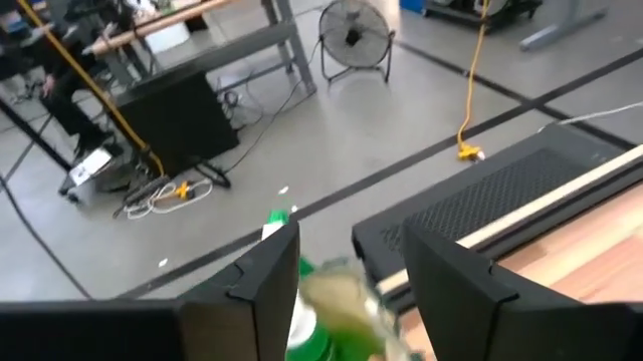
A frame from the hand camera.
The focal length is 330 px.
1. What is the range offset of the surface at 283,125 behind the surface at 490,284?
~7.6 ft
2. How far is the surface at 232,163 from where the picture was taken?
~7.1 ft
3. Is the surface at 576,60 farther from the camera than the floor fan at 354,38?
no
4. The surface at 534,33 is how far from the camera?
~8.1 ft
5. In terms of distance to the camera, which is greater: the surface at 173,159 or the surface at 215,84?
the surface at 215,84
